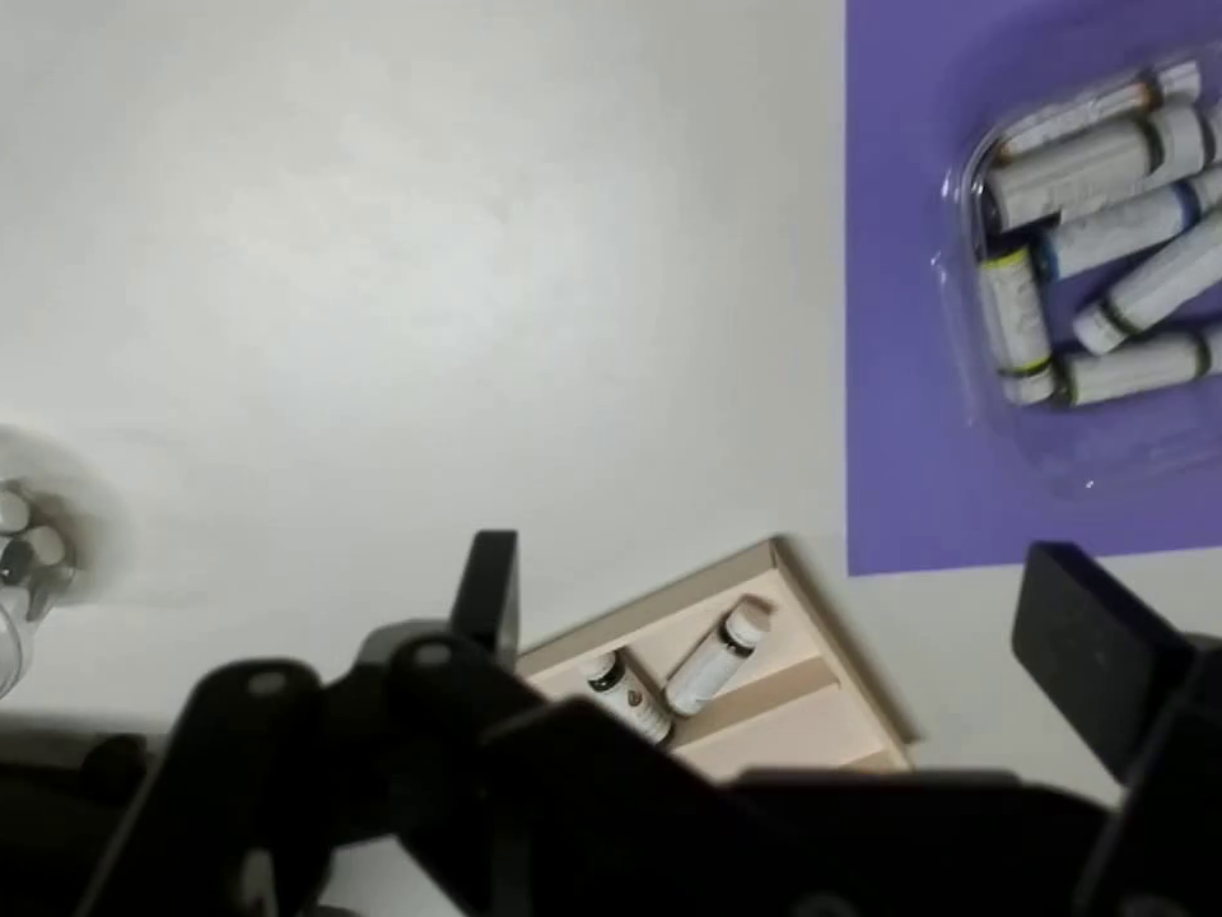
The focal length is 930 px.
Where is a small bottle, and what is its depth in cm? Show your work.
Location: (704, 673)
Edges: (672, 710), (763, 605)
Span in pixels = √((763 - 672)² + (710 - 605)²) = 139 px
Real span ≈ 8.2 cm
Depth = focal length · real span / span in pixels = 930 · 8.2 / 139 = 54.9 cm
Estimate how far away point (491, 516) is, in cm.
50.2
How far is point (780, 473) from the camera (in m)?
0.48
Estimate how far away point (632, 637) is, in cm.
51.9
